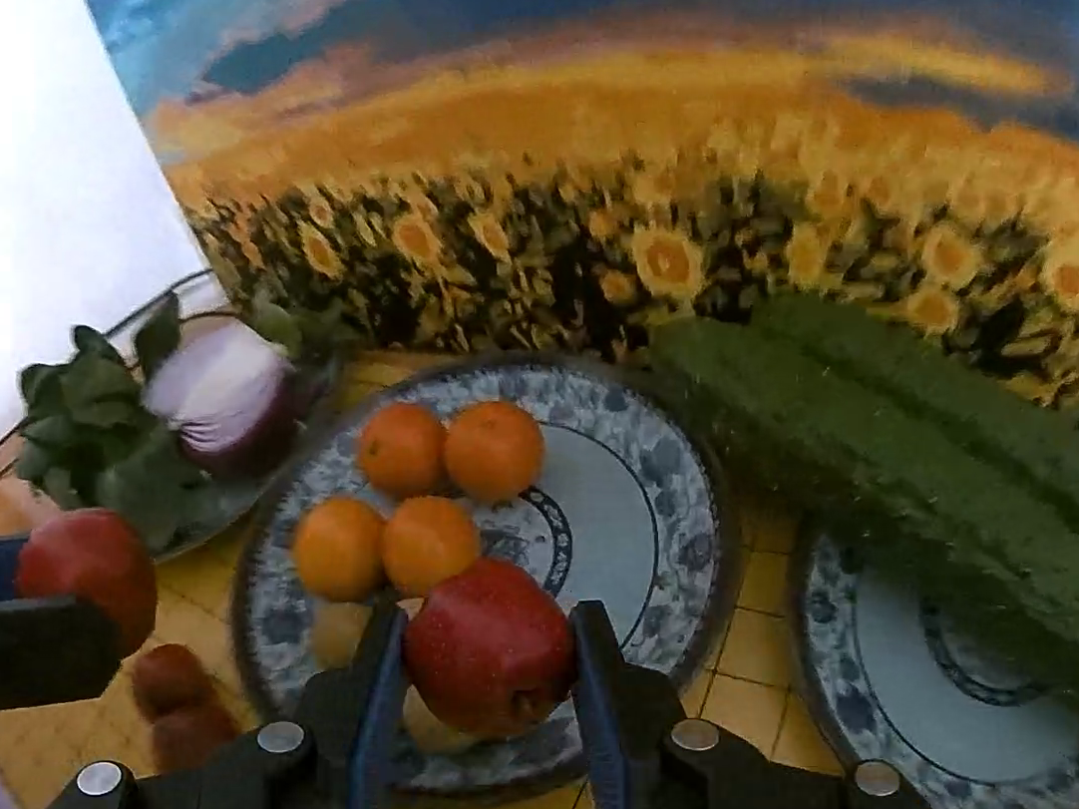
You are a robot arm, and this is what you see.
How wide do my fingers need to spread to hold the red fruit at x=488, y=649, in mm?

Best guess: 29 mm.

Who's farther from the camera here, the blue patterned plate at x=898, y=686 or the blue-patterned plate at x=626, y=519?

The farther one is the blue-patterned plate.

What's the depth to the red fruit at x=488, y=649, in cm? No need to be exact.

Depth: 10 cm.

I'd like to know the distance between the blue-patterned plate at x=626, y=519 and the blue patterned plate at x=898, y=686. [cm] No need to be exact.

Looks like 10 cm.

